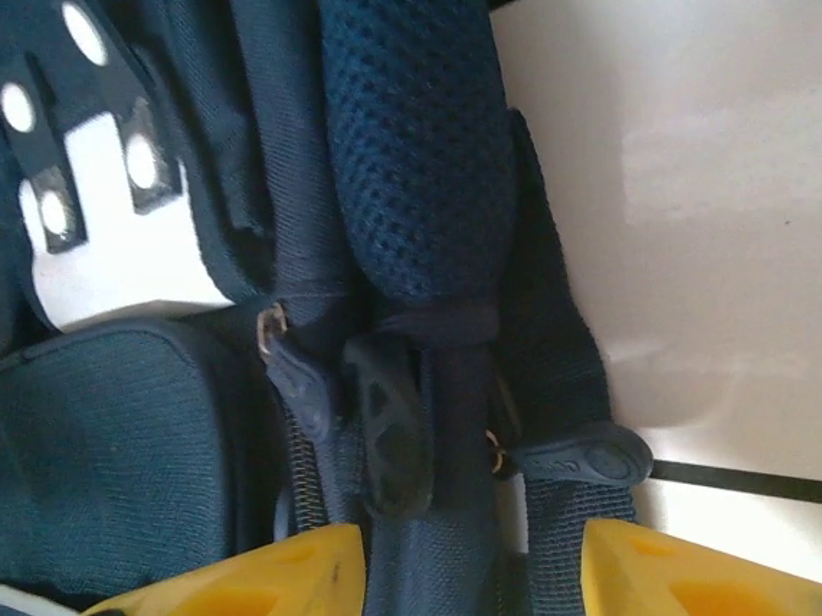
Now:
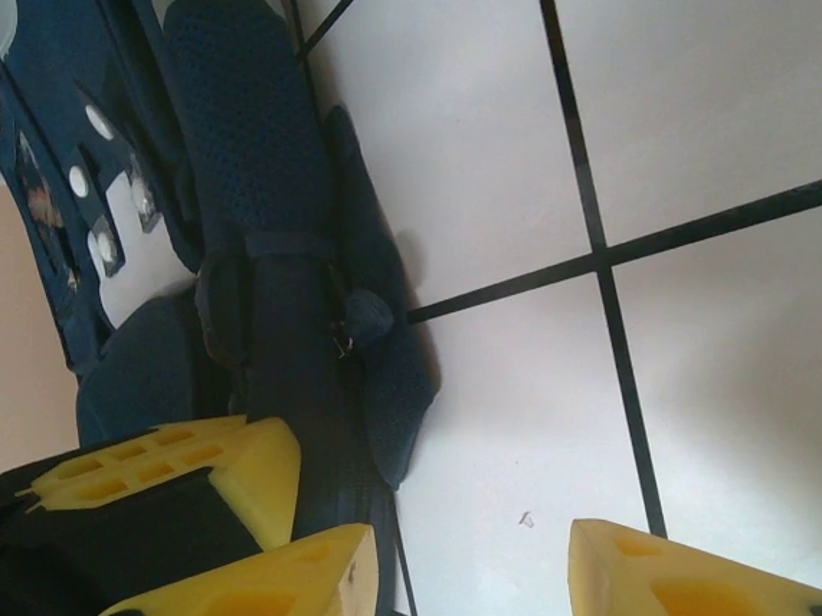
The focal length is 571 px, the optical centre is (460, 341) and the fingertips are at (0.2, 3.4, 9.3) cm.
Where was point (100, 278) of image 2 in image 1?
[35, 251]
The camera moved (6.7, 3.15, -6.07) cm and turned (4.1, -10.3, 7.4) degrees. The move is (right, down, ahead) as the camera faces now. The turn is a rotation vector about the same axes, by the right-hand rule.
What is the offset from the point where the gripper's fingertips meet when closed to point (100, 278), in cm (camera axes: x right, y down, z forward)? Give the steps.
In image 1: (35, 251)
Lens distortion: small
Corrected for the turn = (35, 251) rotated by (-4.1, 10.3, -7.4) degrees = (174, 343)
Shift in x = 174 - 100 = 74 px
Pixels from centre = 174 - 460 = -286 px
Depth = (focal length * move right - pixels from centre * move ahead) / shift = (571 * 6.7 - (-286) * (-6.07)) / 74 = (3825.7 - 1736.02) / 74 = 2089.68 / 74 = 28.2 cm
Right of the camera ~ -18.0 cm
Down from the camera ~ -3.1 cm
Offset = (right, down, depth) - fingertips = (-18.0, -3.1, 28.2) - (0.2, 3.4, 9.3) = (-18.2, -6.5, 18.9) cm
Between the fingers? no
